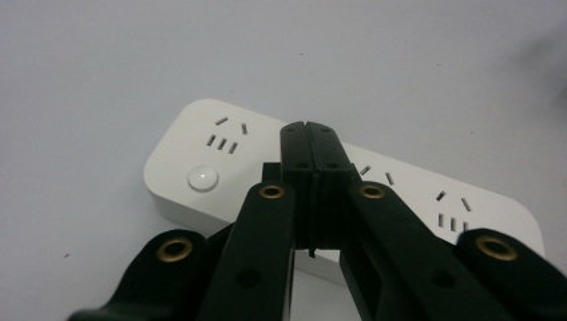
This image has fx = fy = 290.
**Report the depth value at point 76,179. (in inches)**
6.7 in, roughly.

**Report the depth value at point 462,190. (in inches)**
6.2 in, roughly.

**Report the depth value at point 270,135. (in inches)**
6.5 in, roughly.

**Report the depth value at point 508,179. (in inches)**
8.0 in, roughly.

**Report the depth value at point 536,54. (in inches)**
11.4 in, roughly.

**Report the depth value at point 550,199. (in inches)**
7.8 in, roughly.

